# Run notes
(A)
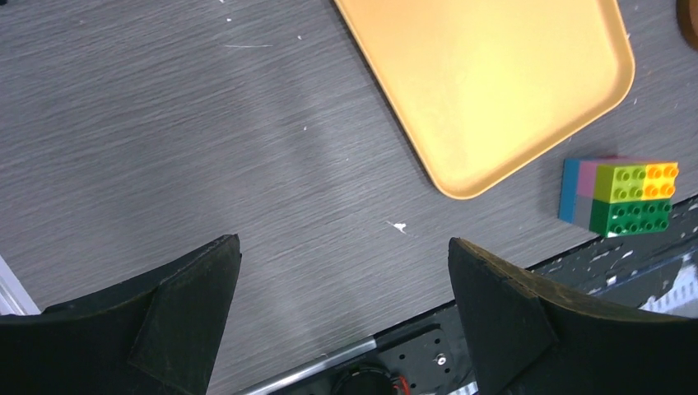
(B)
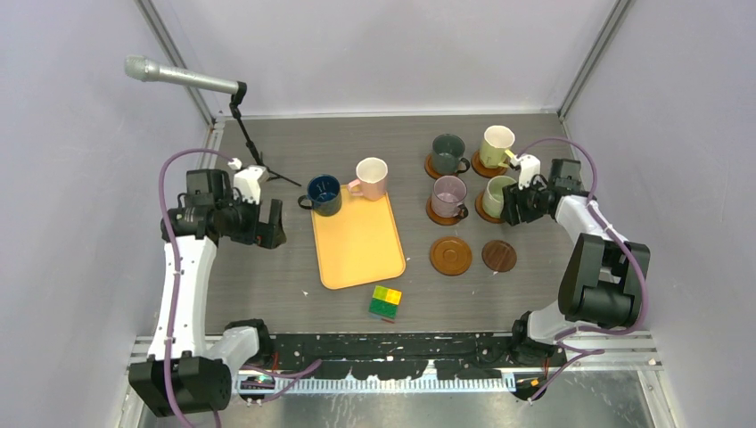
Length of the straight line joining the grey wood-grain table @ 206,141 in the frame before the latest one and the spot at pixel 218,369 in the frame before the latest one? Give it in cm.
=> It's about 22.2 cm.
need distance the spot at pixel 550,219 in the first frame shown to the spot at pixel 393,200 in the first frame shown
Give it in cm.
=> My estimate is 17.4 cm.
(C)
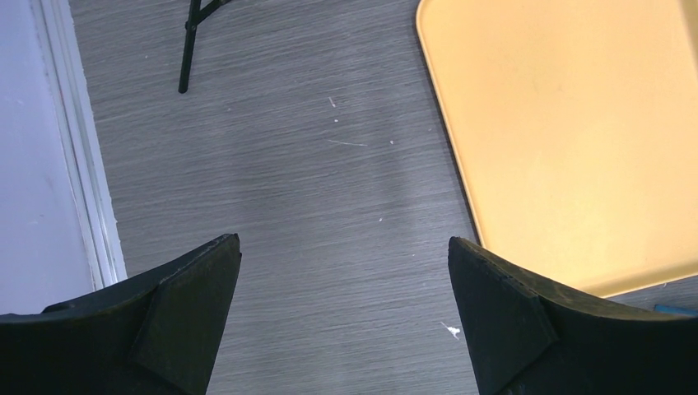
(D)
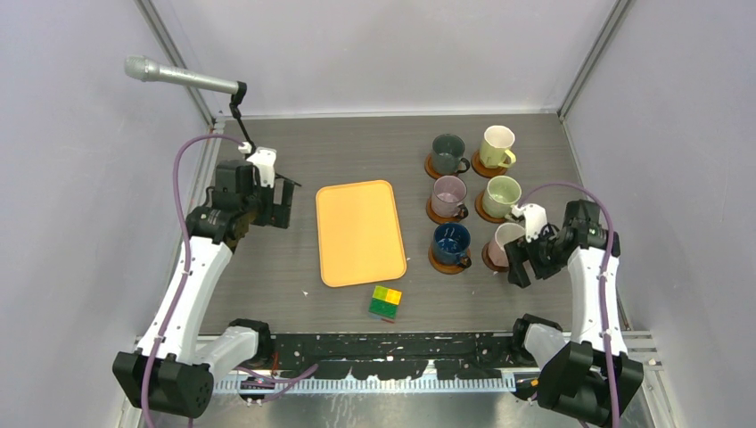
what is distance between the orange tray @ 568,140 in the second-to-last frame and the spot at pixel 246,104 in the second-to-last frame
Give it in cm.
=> I get 29.9 cm.
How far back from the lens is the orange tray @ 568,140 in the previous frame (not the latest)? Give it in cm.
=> Somewhere near 31.5 cm.
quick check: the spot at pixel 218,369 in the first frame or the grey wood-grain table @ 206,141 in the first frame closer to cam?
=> The grey wood-grain table @ 206,141 in the first frame, I think.
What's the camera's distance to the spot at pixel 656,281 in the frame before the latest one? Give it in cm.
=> Around 31.2 cm.
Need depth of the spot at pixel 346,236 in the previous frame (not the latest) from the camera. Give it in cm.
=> 34.3 cm or so.
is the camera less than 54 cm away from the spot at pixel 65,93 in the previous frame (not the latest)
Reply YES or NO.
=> YES
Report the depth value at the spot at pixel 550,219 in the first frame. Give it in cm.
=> About 37.0 cm.
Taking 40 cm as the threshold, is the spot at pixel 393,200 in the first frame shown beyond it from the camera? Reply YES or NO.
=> NO
